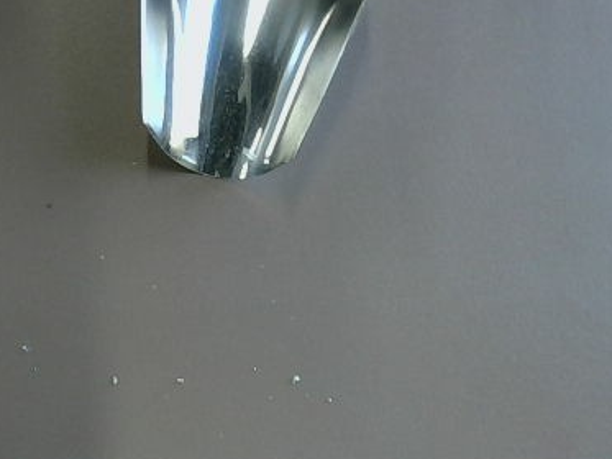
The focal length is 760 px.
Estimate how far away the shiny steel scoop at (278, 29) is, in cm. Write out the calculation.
Real size ≈ 8.8 cm
Edge pixels: (140, 29), (355, 29)
Size in the image = 355 - 140 = 215 px
Depth = focal length · real size / size in the image = 760 · 8.8 / 215 = 31.1 cm
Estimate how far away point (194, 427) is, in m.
0.34
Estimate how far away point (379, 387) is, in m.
0.34
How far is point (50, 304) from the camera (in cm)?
33.7
